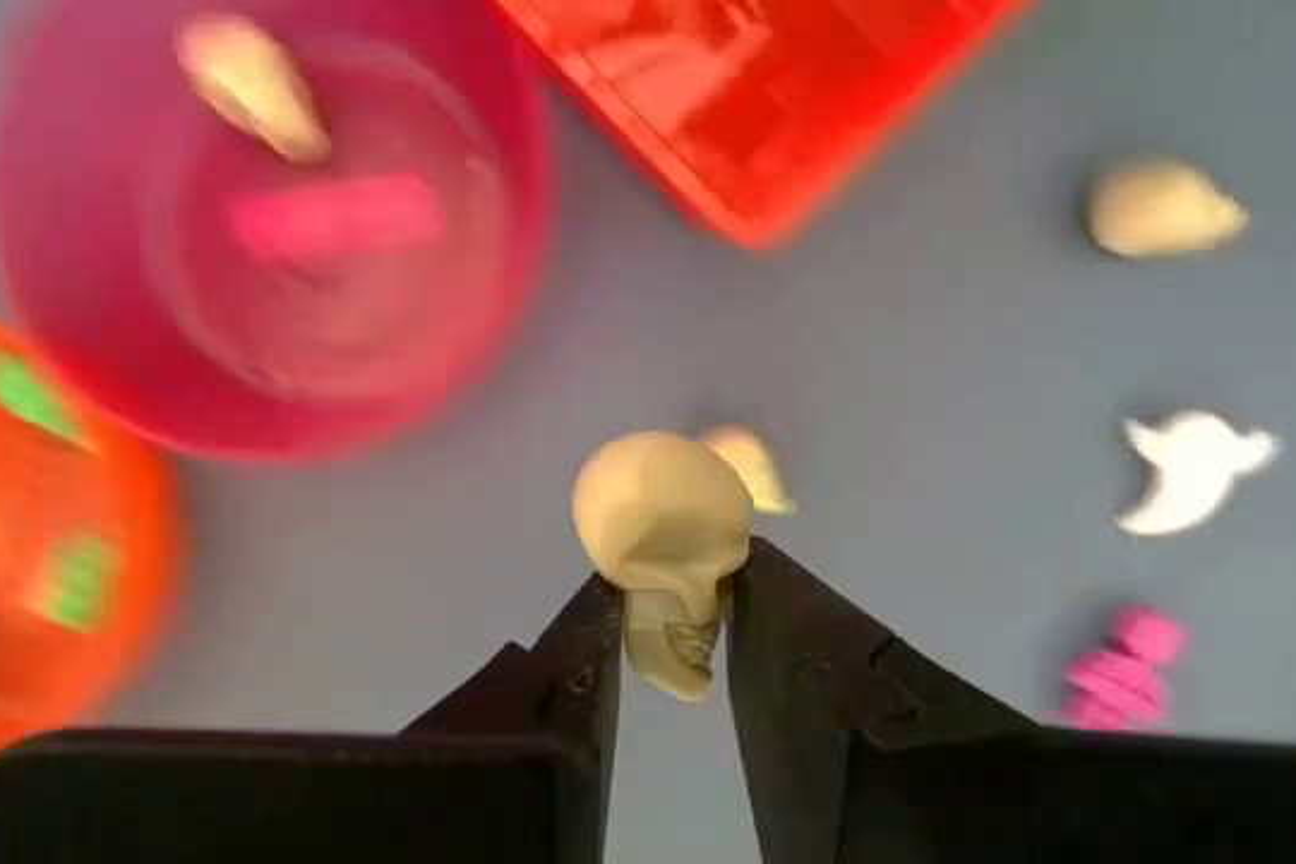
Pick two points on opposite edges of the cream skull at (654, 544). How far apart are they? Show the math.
Physical span ≈ 2.0 cm
Edges: (573, 516), (731, 572)
Apparent span = √((731 - 573)² + (572 - 516)²) = 168 px
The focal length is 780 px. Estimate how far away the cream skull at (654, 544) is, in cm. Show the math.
Depth = focal length × physical span / apparent span = 780 × 2.0 / 168 = 9.3 cm
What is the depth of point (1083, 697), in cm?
18.9
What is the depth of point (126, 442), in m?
0.18
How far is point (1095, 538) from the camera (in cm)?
19.5
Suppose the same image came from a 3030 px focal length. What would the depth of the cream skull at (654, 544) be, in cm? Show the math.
Depth = focal length × physical span / apparent span = 3030 × 2.0 / 168 = 36.1 cm
